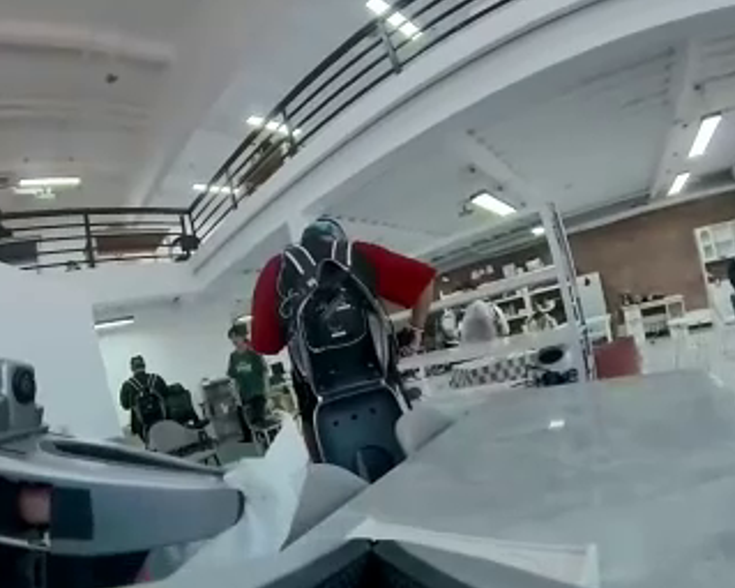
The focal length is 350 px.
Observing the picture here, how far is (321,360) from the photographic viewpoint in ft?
3.931

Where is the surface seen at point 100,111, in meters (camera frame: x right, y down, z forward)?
(-2.633, -1.948, 2.959)

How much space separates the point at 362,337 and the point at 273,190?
8.557 ft

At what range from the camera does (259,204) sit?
3537 millimetres

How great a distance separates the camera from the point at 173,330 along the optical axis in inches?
186.92

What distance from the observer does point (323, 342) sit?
3.949ft

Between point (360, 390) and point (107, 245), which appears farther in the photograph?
point (107, 245)

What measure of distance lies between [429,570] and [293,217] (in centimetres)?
343.8

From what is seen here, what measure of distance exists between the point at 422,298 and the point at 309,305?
440 millimetres

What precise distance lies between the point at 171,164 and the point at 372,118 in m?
2.826

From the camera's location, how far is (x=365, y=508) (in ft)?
1.699

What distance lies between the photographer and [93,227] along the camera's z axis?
13.133ft

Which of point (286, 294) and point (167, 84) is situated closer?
point (286, 294)

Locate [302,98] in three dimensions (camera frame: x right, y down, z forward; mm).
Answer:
(-638, -1977, 3391)

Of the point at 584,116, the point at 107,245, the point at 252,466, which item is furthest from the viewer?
the point at 107,245

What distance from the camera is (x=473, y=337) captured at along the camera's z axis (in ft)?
11.572

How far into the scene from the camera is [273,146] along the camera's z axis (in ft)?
12.066

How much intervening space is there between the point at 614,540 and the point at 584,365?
1990 millimetres

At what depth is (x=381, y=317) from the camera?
4.024 ft

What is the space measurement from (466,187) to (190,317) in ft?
13.771

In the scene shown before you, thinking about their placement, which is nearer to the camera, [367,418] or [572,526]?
[572,526]

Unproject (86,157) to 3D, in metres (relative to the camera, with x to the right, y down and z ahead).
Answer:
(-3.185, -1.708, 3.419)

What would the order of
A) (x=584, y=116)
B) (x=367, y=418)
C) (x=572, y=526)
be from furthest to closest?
(x=584, y=116) > (x=367, y=418) > (x=572, y=526)
